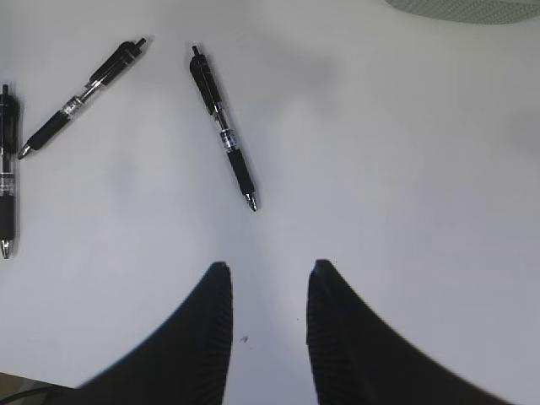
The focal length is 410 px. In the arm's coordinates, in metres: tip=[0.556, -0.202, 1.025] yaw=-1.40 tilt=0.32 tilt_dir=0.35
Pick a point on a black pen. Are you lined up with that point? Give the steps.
Black pen: at (8, 103)
Going straight down, the gripper lands at: (278, 186)
Offset right in the picture: about -0.227 m
Offset up in the picture: about 0.070 m
Picture right, in the arm's axes = (cos(yaw), sin(yaw)) = (cos(-1.40), sin(-1.40)) = (0.170, -0.985)
Picture up, in the arm's axes = (-sin(yaw), cos(yaw)) = (0.985, 0.170)
Move = offset right * picture right + offset up * picture up = -0.227 * (0.170, -0.985) + 0.070 * (0.985, 0.170) = (0.030, 0.235) m
Goal = tip + move = (0.556, -0.202) + (0.030, 0.235) = (0.586, 0.033) m
Length of the move = sqrt(0.030^2 + 0.235^2) = 0.237 m
Lined up (within 0.02 m)? 0.237 >= 0.02, so no
